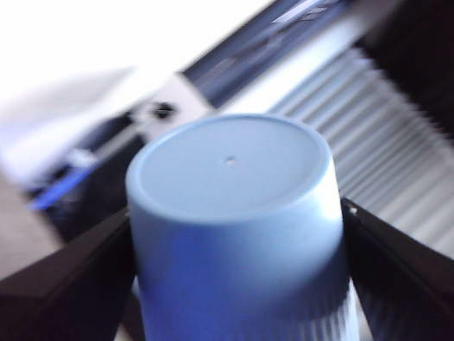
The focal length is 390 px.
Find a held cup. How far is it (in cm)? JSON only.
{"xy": [235, 212], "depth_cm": 8.9}
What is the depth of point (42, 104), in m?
1.090
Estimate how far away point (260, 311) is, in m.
0.093
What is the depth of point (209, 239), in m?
0.088
